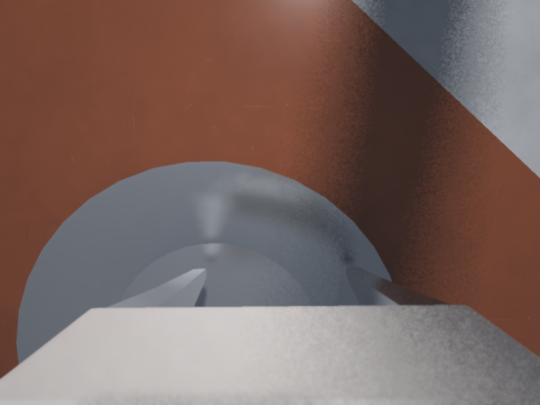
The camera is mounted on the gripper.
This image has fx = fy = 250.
> left shift needed to align gripper with the plate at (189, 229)? Answer yes or no.
yes
> Along the gripper's pointing direction, how far is the fingertip plane from the plate? I need it in cm.
0.9
> how much sideways and how much vertical for the gripper to target the point at (32, 165)
I need it in cm. Count right and up as positive.
(-14.3, 5.8)
